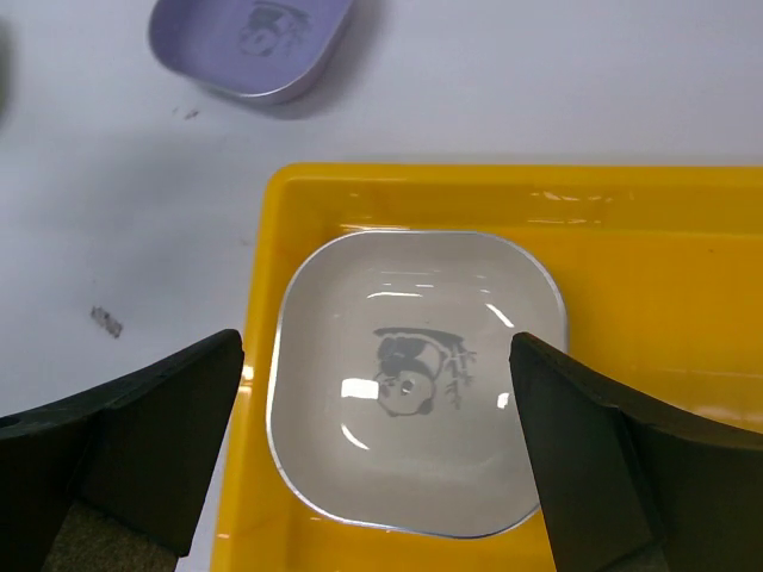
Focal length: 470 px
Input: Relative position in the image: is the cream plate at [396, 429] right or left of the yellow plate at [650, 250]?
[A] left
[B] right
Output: A
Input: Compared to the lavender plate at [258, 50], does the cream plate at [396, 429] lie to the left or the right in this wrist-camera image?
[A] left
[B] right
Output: B
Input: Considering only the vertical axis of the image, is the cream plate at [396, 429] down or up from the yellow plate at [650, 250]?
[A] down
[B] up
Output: A
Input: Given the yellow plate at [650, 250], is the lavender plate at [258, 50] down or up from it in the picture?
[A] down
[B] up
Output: B
